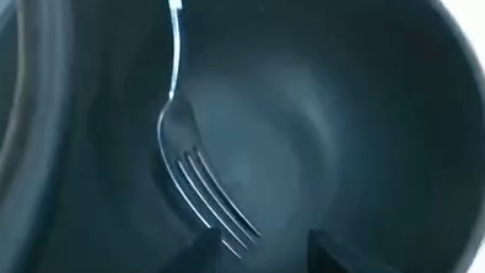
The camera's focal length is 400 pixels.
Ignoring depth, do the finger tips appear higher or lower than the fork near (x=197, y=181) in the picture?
Lower
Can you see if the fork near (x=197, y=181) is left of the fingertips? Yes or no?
Yes
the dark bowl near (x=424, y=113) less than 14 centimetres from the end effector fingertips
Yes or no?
Yes
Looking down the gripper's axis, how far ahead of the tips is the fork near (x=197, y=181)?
6.5 centimetres
